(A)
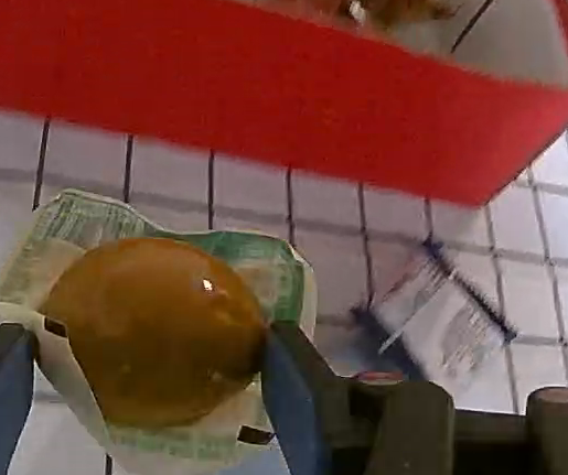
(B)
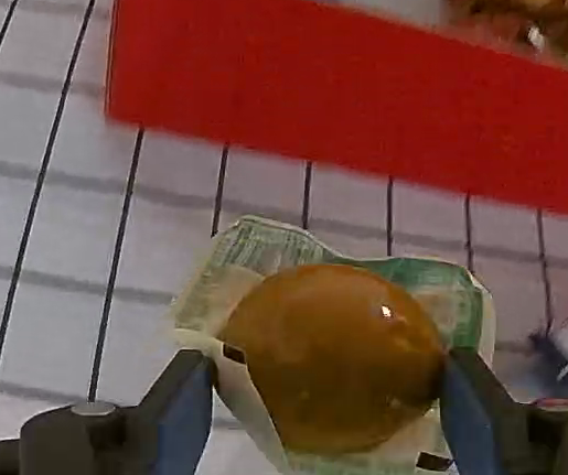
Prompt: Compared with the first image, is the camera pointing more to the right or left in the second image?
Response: left

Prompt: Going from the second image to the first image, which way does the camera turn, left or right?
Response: right

